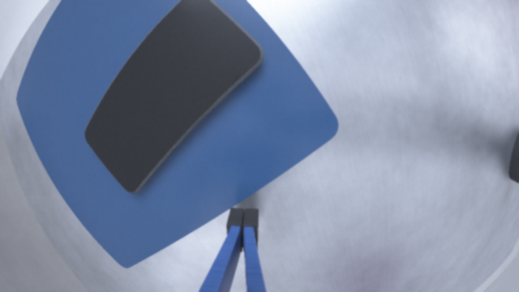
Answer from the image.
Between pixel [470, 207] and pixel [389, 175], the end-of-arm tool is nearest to pixel [389, 175].
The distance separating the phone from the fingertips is 0.106 meters.
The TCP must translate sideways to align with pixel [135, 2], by 0.086 meters left.
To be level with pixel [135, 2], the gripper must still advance 0.011 meters.
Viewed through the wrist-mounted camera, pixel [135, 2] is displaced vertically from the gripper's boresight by 0.170 meters up.
